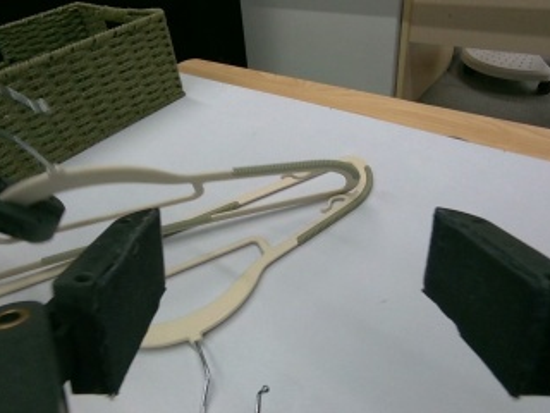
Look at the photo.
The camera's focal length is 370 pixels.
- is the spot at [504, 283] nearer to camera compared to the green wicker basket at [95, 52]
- yep
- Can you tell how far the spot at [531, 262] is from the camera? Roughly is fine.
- 71 mm
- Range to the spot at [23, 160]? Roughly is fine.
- 418 mm
